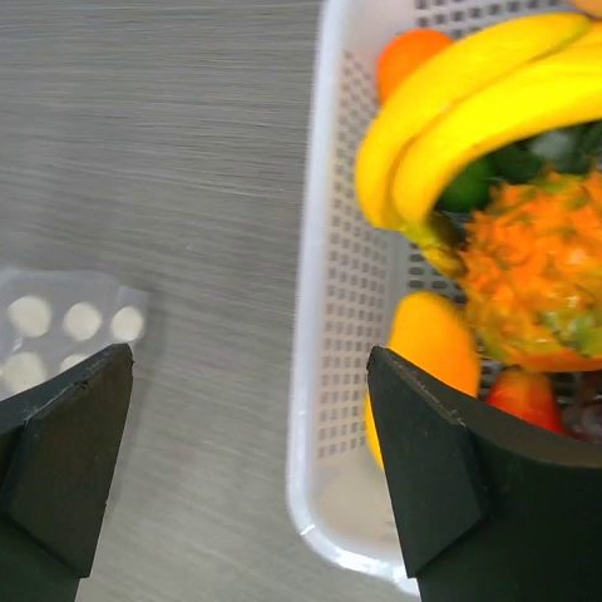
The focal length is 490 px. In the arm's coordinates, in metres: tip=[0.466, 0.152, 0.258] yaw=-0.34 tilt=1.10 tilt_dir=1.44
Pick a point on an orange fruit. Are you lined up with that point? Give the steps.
Orange fruit: pixel (414, 47)
Where the gripper would land, going straight down: (372, 377)
Gap right in the picture ≈ 0.048 m
Gap up in the picture ≈ 0.197 m
Picture right, in the arm's axes = (cos(yaw), sin(yaw)) = (cos(-0.34), sin(-0.34)) = (0.943, -0.333)
Picture up, in the arm's axes = (-sin(yaw), cos(yaw)) = (0.333, 0.943)
Move = gap right × picture right + gap up × picture up = 0.048 × (0.943, -0.333) + 0.197 × (0.333, 0.943) = (0.111, 0.170) m
Target = tip + move = (0.466, 0.152) + (0.111, 0.170) = (0.577, 0.322) m
Length of the move = √(0.111² + 0.170²) = 0.203 m
Lined up (within 0.02 m)? 0.203 ≥ 0.02, so no
